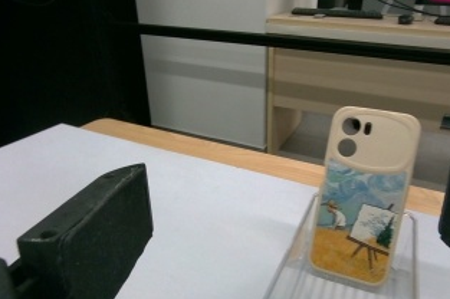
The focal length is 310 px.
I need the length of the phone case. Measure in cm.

16.4 centimeters

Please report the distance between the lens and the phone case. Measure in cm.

29.3 centimeters

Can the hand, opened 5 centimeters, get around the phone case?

no

